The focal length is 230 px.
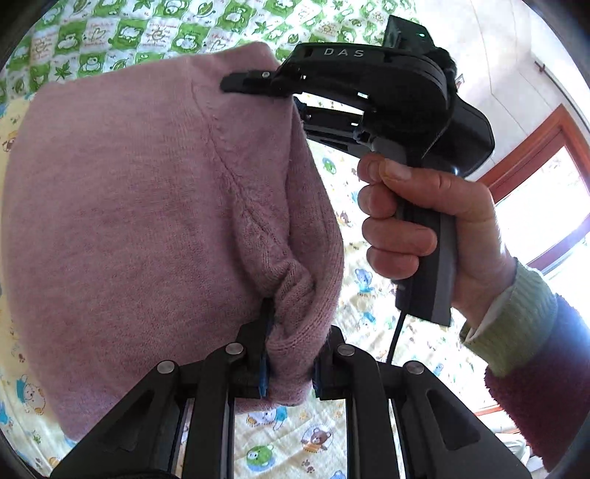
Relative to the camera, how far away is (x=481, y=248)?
0.082 meters

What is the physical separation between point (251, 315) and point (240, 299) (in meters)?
0.011

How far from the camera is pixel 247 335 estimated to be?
3.59 inches

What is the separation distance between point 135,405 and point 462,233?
151 mm

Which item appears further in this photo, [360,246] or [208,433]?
[360,246]

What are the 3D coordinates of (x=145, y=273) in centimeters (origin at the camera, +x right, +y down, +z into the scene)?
(-8.0, 1.4, 10.6)

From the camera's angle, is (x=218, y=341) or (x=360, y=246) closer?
(x=218, y=341)

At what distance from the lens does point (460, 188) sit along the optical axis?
0.074 metres

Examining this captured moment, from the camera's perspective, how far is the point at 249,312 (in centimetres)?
12.3

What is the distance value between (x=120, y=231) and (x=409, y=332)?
1.262 feet

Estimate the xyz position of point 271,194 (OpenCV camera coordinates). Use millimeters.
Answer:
(-11, -30, 126)

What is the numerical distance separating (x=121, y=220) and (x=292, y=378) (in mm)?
124

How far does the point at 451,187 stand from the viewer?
2.97 inches

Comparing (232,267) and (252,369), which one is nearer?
(252,369)

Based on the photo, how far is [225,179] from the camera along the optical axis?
0.132m

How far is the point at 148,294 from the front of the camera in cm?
10.4

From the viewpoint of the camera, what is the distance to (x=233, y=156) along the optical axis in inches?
5.24
